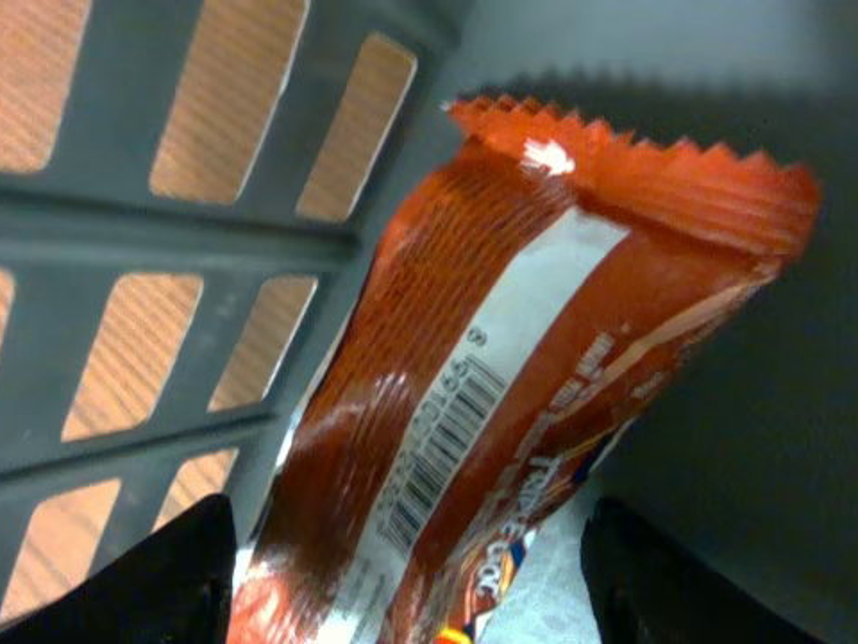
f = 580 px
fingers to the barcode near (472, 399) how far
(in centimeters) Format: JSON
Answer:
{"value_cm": 2.9}
